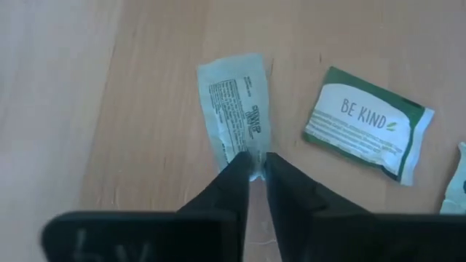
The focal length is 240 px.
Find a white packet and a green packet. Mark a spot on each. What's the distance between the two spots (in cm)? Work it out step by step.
White packet: at (231, 78), depth ≈ 9.9 cm
Green packet: at (366, 123), depth ≈ 9.7 cm
Difference across the image ≈ 5.9 cm
Depth difference = 9.9 − 9.7 = 0.2 cm
Straight-line distance = √(difference across the image² + depth difference²) = √(5.9² + 0.2²) = 5.9 cm
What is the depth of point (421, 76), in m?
0.101
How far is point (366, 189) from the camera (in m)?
0.096
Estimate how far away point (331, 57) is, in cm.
10.3
